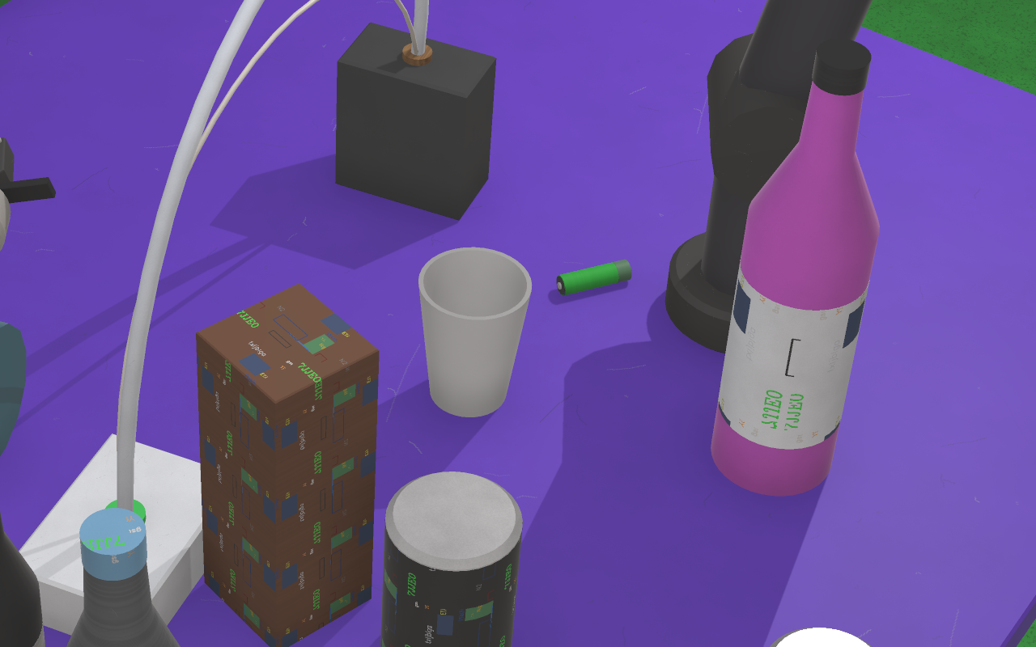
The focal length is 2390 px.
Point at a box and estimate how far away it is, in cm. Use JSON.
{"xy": [287, 464], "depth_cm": 125.2}
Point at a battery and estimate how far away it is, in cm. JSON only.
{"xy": [593, 277], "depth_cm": 159.4}
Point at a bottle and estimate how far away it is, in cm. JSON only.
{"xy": [800, 294], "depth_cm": 136.0}
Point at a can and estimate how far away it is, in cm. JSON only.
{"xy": [450, 563], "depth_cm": 125.5}
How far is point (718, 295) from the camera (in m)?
1.55
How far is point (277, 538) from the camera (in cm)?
128.2
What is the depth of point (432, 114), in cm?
160.0
